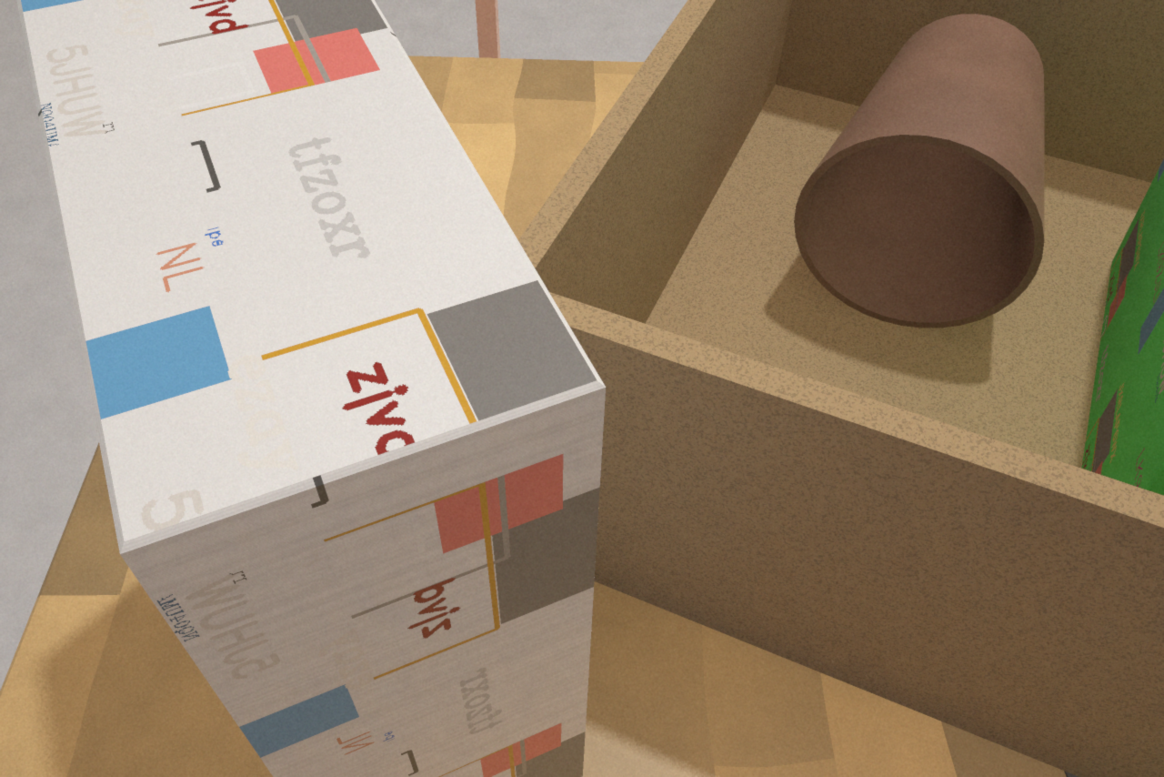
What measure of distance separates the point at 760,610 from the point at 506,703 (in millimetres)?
134

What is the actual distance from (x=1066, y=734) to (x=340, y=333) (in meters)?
0.248

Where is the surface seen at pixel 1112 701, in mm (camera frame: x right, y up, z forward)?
(137, -81, 257)

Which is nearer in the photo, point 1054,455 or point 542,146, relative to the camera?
point 1054,455

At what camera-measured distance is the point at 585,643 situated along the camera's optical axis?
0.580 ft

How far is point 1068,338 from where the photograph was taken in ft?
1.303

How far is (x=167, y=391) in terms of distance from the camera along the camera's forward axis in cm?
11.8

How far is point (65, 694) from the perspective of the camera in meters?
0.303

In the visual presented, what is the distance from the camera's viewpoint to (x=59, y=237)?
5.362 ft

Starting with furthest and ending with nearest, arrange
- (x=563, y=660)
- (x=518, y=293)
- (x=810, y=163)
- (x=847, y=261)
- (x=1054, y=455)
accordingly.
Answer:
(x=810, y=163) → (x=847, y=261) → (x=1054, y=455) → (x=563, y=660) → (x=518, y=293)

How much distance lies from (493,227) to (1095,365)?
0.329 metres

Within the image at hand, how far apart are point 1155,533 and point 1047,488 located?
23mm

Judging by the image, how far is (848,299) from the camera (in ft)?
1.313

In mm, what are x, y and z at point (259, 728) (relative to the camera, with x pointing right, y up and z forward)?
(-48, -50, 148)

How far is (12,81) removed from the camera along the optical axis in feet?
6.240

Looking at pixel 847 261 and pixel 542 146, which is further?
pixel 542 146

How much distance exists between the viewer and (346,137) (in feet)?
0.490

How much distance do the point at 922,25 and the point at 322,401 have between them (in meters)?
0.414

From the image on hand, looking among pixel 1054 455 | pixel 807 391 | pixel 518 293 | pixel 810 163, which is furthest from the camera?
pixel 810 163

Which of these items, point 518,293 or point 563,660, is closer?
point 518,293

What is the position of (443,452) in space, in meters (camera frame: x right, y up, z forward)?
(-0.016, -0.008, 0.117)

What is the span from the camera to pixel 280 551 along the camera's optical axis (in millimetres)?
117
